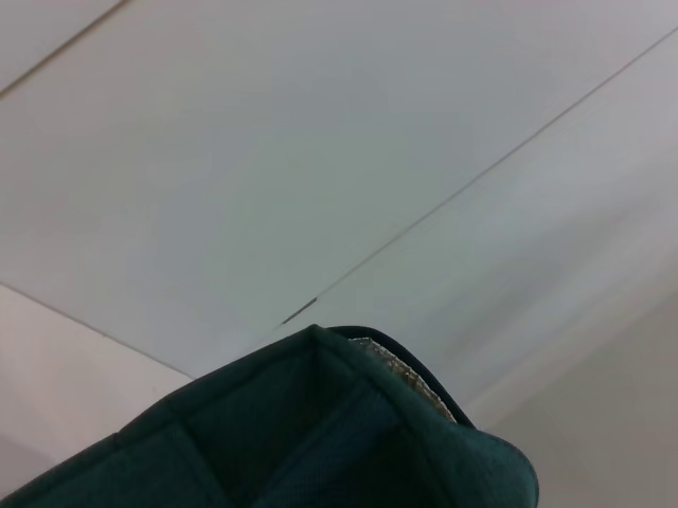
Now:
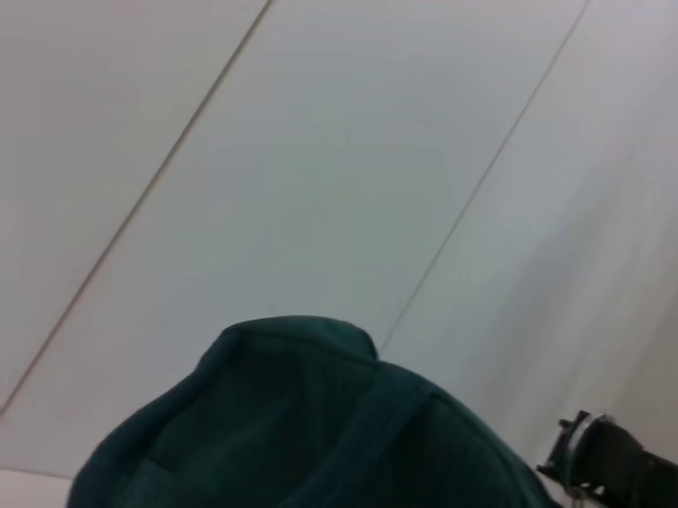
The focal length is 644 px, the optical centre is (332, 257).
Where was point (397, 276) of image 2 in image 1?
[416, 190]
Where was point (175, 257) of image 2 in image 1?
[184, 58]
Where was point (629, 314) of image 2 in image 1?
[599, 316]
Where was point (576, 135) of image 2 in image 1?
[659, 117]
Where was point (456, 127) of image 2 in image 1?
[557, 48]
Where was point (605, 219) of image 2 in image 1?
[633, 217]
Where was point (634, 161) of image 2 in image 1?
out of view
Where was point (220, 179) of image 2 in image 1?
out of view
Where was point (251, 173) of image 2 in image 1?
out of view
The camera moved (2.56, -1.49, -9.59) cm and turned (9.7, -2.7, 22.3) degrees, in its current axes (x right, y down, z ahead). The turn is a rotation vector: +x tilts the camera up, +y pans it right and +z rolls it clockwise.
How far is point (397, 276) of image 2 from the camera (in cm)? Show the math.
In image 1: (416, 190)
Lens distortion: small
With the camera's turn undone = (416, 190) rotated by (-9.7, 2.7, -22.3) degrees = (435, 264)
Disparity in x = 435 − 397 = 38 px
Pixels from centre = 435 − 332 = 103 px
Depth = (focal length × move right − pixels from centre × move ahead) / disparity = (644 × 2.56 − 103 × (-9.59)) / 38 = (1648.64 − (-987.77)) / 38 = 2636.41 / 38 = 69.4 cm
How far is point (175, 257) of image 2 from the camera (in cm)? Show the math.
In image 1: (184, 58)
Lens distortion: small
With the camera's turn undone = (184, 58) rotated by (-9.7, 2.7, -22.3) degrees = (178, 233)
Disparity in y = 233 − 257 = -24 px
Pixels from centre = 233 − 257 = -24 px
Depth = (focal length × move down − pixels from centre × move ahead) / disparity = (644 × (-1.49) − (-24) × (-9.59)) / (-24) = (-959.56 − 230.16) / (-24) = -1189.72 / (-24) = 49.6 cm
